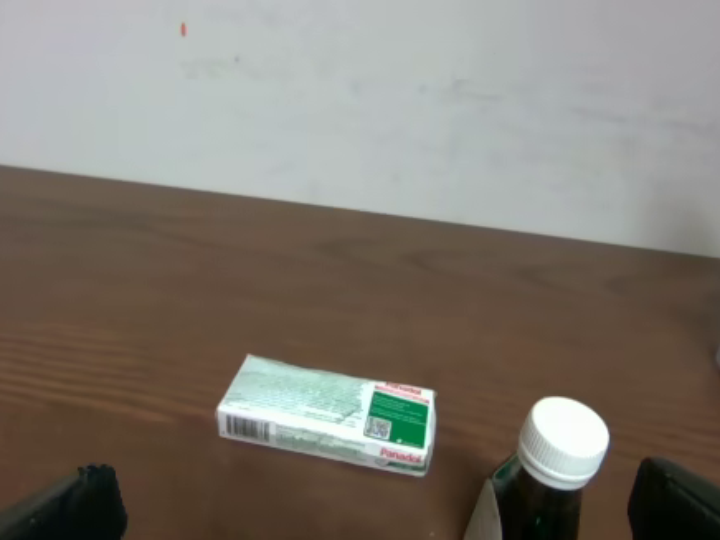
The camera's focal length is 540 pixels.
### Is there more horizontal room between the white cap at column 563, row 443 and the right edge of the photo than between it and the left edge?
No.

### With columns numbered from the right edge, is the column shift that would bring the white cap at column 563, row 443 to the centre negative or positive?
Positive.

